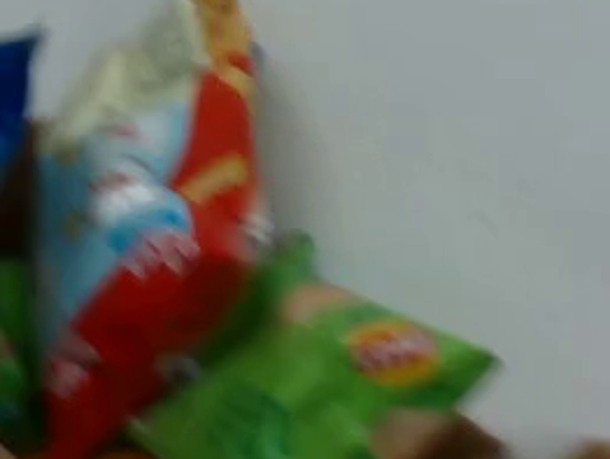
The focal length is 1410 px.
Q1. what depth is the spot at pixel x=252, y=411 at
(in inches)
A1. About 20.9in.

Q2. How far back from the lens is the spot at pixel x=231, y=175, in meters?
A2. 0.575m, roughly.

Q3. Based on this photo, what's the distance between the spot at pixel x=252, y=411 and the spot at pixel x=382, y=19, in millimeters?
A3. ~209mm

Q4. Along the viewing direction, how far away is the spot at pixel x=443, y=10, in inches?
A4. Maybe 24.8in.

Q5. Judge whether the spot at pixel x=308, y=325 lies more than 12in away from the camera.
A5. Yes

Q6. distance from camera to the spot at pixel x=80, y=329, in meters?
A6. 0.545m, roughly.

